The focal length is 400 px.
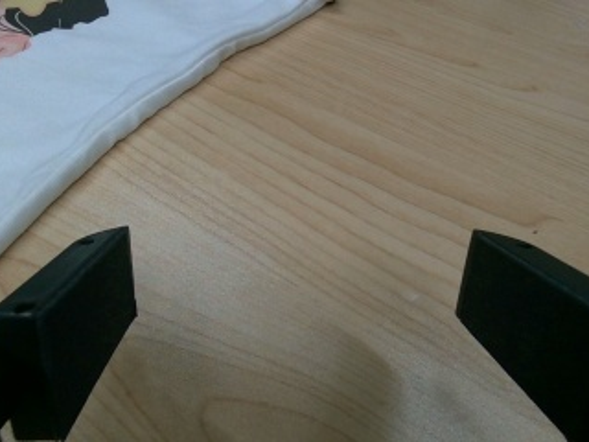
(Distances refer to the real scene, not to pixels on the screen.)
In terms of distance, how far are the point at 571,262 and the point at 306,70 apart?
0.14 m

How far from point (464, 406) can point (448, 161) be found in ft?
0.33

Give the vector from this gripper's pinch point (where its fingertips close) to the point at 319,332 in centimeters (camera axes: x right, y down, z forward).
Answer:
(0.8, 2.6, 0.5)

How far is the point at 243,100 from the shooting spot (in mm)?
175

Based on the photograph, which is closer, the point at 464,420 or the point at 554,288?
the point at 554,288

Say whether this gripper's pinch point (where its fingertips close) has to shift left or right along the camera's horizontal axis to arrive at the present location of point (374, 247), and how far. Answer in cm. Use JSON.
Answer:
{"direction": "right", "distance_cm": 2.8}

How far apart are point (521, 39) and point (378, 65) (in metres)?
0.12

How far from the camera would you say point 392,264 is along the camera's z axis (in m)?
0.14

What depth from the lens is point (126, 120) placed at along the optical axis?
14.8 centimetres

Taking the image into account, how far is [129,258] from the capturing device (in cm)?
8.4

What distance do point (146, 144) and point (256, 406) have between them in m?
0.10

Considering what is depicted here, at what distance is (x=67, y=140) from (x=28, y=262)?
49 millimetres

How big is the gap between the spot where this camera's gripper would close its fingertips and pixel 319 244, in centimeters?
2.6

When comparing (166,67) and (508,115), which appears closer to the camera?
(166,67)

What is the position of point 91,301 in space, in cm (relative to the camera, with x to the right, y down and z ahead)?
(-3.6, 1.4, 6.7)

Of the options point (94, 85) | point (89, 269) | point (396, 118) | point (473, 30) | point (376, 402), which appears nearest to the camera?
point (89, 269)

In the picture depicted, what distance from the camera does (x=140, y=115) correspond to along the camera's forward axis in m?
0.15

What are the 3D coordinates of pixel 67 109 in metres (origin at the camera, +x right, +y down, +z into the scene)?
(-0.088, -0.043, 0.147)

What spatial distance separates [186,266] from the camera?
0.12 metres

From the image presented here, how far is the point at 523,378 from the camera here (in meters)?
0.08

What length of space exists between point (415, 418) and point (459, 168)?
106mm

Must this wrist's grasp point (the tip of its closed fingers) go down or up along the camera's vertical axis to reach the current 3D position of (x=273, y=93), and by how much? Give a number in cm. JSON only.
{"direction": "up", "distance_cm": 6.5}

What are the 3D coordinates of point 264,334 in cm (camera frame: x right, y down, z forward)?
(-0.9, 3.2, 11.4)

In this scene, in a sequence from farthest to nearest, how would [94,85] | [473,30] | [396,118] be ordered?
[473,30]
[396,118]
[94,85]

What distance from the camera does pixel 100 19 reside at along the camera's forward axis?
18.8cm

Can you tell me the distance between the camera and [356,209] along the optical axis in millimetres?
150

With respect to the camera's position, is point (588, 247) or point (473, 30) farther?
point (473, 30)
